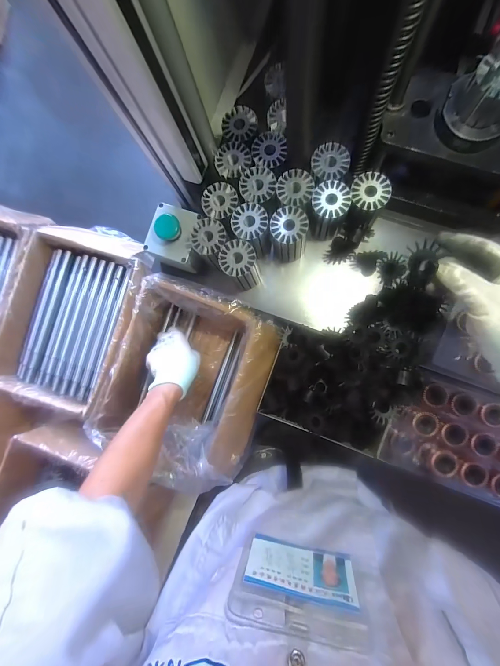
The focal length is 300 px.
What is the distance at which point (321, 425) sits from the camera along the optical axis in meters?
0.490

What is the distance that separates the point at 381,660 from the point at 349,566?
67mm

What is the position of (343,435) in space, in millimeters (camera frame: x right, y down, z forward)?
(158, 173, 491)

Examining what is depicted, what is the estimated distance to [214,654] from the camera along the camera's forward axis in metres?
0.183

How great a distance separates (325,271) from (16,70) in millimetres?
2012

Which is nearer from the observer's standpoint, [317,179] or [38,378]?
[317,179]

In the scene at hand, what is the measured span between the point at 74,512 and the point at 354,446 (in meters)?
0.407

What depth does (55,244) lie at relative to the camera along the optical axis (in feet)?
1.851

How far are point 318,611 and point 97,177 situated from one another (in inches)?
75.57

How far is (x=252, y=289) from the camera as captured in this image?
1.666 feet

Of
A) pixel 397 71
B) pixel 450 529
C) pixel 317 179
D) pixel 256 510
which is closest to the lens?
pixel 397 71

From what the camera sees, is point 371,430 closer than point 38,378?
Yes

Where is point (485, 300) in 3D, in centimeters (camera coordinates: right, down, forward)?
(22.8, -3.1, 28.7)

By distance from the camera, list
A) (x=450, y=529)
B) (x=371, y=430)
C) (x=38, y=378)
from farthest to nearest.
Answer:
(x=450, y=529)
(x=38, y=378)
(x=371, y=430)

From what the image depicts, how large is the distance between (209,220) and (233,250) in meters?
0.057

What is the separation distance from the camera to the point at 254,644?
7.45 inches

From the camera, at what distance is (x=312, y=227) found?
0.484m

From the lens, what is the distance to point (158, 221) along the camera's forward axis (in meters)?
0.466

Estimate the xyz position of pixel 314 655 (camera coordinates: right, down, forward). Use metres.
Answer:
(0.041, 0.205, 0.180)

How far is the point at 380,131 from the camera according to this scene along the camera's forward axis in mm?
391

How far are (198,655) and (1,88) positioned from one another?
7.991ft

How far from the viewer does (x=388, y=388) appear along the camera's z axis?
44.1 cm

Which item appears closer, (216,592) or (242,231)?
(216,592)
